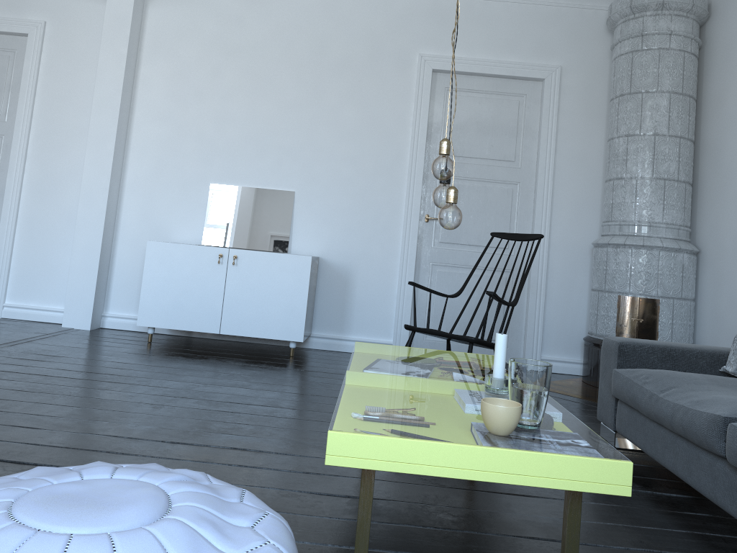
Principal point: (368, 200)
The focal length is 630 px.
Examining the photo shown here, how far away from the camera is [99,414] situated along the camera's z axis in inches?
104

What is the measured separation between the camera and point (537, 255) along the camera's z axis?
505 centimetres

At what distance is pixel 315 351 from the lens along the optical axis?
4.94 m

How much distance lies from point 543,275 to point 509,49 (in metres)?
1.87

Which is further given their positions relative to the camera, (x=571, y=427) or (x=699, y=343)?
(x=571, y=427)

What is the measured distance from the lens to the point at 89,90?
17.3ft

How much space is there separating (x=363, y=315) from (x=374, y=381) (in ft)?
6.61

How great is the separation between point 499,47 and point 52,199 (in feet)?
12.8

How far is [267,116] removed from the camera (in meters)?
5.23

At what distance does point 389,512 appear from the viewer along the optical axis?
190 cm

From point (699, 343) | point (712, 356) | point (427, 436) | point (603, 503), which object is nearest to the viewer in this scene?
point (603, 503)

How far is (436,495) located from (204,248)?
116 inches

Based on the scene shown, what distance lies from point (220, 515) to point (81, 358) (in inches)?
129

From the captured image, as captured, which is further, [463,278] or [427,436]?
[427,436]

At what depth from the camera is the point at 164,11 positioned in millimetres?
5330

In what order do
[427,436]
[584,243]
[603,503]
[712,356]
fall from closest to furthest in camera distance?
[603,503] → [712,356] → [584,243] → [427,436]

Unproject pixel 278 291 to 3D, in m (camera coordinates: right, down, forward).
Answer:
(-0.64, 0.65, 4.54)

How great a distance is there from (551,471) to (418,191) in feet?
12.9

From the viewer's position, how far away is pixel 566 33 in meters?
5.25

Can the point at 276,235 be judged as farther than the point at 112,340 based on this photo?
Yes

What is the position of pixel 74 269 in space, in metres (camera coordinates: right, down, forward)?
(-2.29, 0.54, 4.94)

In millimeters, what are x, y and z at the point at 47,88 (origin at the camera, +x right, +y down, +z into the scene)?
(-2680, -934, 5286)

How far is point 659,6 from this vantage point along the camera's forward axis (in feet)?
15.0
